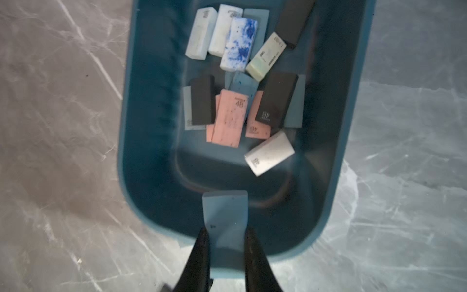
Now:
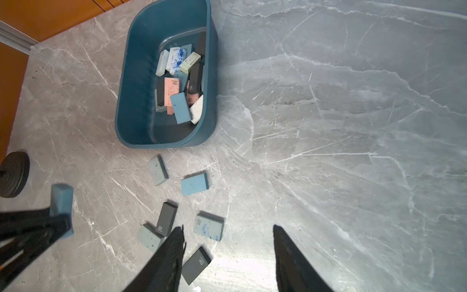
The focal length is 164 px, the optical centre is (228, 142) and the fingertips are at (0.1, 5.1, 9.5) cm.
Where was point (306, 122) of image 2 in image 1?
[451, 225]
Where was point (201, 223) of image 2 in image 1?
out of view
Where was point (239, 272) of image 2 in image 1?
out of view
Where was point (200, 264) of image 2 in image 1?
out of view
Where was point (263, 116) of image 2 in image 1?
[378, 193]
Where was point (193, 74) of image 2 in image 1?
[278, 93]
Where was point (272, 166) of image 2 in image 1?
[373, 271]
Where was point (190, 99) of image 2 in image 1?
[255, 130]
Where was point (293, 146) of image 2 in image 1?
[417, 254]
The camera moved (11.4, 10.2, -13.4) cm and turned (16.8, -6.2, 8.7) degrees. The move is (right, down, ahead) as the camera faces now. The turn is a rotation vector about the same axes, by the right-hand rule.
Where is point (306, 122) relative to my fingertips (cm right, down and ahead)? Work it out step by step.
In image 1: (451, 225)
Lens distortion: small
With the camera's turn undone = (451, 225) rotated by (-16.8, 6.2, -8.7) degrees = (593, 269)
Shift in x = 593 - 306 = 287 px
Pixels from centre = 593 - 228 = 365 px
Depth = (focal length * move right - pixels from centre * move ahead) / shift = (164 * 11.4 - 365 * (-13.4)) / 287 = (1869.6 - (-4891)) / 287 = 6760.6 / 287 = 23.6 cm
Right of the camera ~ 11.3 cm
Down from the camera ~ -2.7 cm
Offset = (right, down, depth) - fingertips = (11.3, -2.7, 23.6) - (0.1, 5.1, 9.5) = (11.2, -7.8, 14.1) cm
Between the fingers? no
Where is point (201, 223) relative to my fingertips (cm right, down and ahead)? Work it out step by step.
In image 1: out of view, so can't triangulate
Estimated depth ~ 25.0 cm
Right of the camera ~ -4.1 cm
Down from the camera ~ 11.5 cm
Offset = (right, down, depth) - fingertips = (-4.1, 11.5, 25.0) - (0.1, 5.1, 9.5) = (-4.2, 6.4, 15.5) cm
Between the fingers? no
